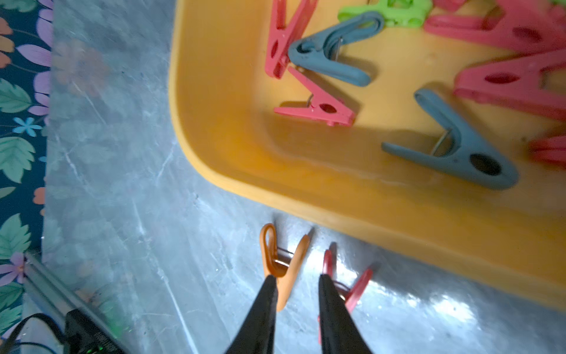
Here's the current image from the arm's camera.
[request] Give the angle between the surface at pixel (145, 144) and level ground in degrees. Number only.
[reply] 0
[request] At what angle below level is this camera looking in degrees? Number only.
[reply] 63
